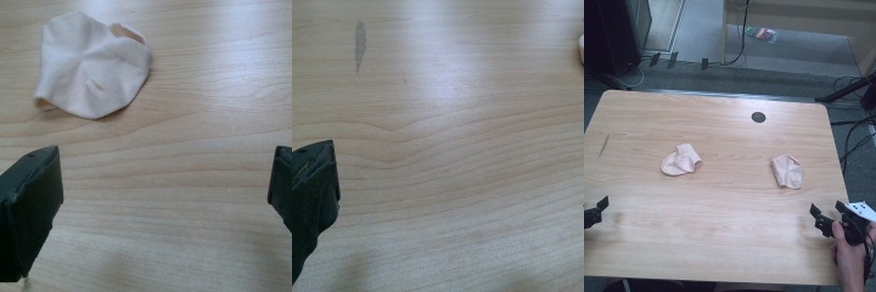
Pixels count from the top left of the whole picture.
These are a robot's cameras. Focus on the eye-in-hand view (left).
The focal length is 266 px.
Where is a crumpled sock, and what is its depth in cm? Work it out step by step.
Position in the image: (90, 65)
Edge pixels: (40, 54), (145, 80)
Size in pixels = √((145 − 40)² + (80 − 54)²) = 108 px
Physical size ≈ 8.2 cm
Distance = focal length × physical size / size in pixels = 266 × 8.2 / 108 = 20.2 cm
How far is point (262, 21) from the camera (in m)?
0.23
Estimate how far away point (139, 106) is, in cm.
18.2
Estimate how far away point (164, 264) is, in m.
0.11
